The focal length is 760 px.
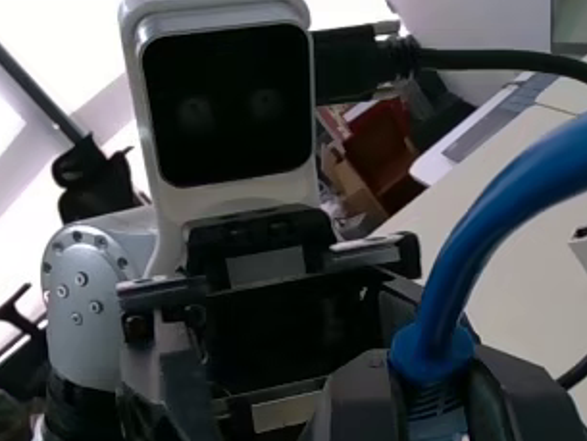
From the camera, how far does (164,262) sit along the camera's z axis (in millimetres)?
214

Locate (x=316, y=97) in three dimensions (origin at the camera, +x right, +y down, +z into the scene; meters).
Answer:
(0.006, -0.032, 0.206)

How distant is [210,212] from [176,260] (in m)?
0.02

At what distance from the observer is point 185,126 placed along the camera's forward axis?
7.41 inches

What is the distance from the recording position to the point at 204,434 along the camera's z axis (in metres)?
0.15

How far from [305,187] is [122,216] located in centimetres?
13.4

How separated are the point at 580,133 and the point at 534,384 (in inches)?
1.20

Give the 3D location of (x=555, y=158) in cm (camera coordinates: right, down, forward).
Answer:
(2.1, -0.5, 6.2)

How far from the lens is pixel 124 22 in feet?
0.59

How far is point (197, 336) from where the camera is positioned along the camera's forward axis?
0.19m

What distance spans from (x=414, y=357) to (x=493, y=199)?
0.03 m

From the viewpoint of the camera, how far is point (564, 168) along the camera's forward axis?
0.06 m

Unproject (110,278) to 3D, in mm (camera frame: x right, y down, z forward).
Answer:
(-71, 23, 302)

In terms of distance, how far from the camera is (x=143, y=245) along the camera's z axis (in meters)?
0.30

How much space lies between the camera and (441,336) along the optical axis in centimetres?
8.5

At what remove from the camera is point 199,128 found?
0.622 feet

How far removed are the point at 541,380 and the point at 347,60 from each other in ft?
0.45
